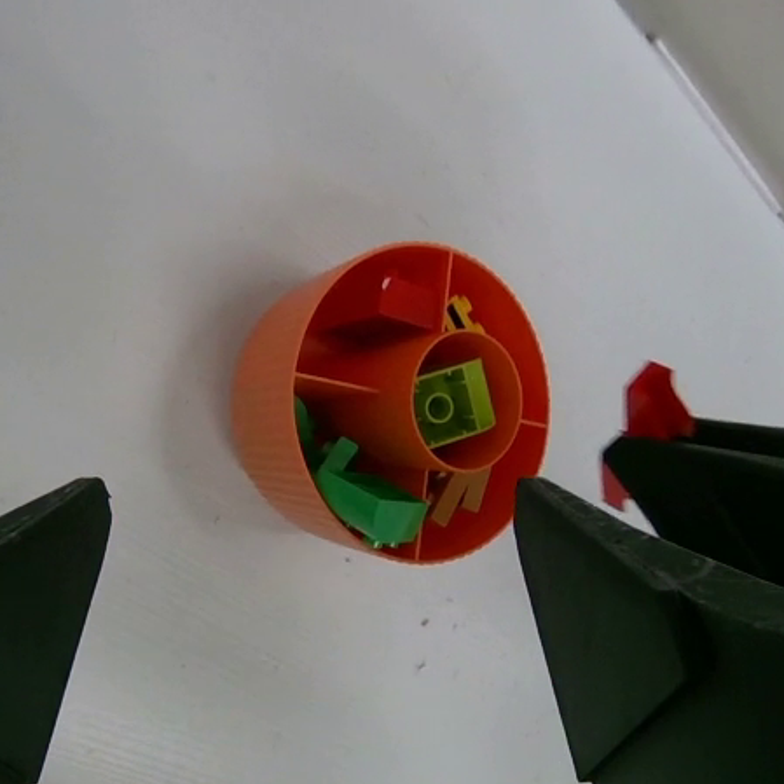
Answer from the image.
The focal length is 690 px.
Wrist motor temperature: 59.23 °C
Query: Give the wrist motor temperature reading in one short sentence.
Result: The wrist motor temperature is 59.23 °C.
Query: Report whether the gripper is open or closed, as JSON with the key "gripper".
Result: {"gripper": "open"}
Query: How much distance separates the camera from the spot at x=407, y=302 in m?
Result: 0.310
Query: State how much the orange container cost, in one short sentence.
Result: The photo can't show what the orange container cost.
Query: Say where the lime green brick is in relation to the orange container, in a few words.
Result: In its round inner compartment
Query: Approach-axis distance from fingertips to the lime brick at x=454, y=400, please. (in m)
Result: 0.115
